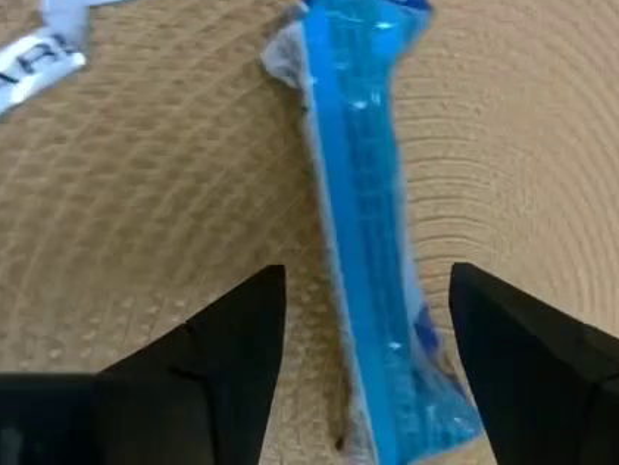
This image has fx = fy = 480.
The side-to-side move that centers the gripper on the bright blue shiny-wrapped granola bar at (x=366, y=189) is 0.1 inches to the left.
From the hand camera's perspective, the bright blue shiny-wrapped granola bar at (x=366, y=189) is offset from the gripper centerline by 1.0 inches up.
